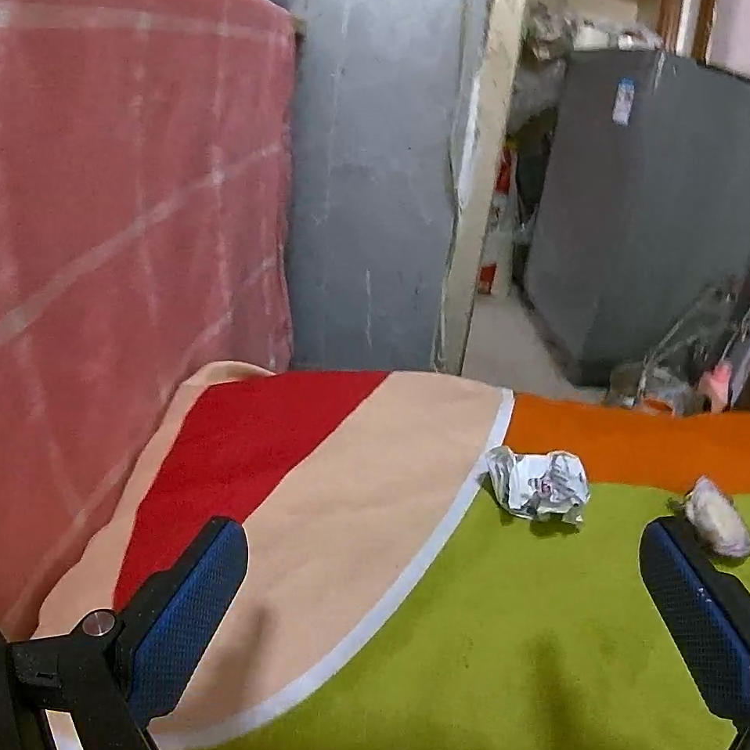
- I'm wondering whether the crumpled white paper ball is less wide than 7 cm. Write 1 for yes and 0 for no.
= 1
- Distance of the striped cloth from the lens? Report lengths in centimetres.
= 16.2
